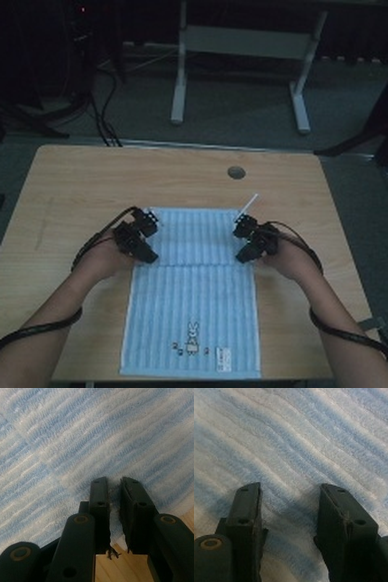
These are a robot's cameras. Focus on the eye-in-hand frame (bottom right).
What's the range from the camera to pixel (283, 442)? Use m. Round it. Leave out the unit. 0.12
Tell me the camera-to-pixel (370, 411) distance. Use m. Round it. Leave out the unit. 0.13
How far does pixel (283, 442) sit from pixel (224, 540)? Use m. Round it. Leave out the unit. 0.06
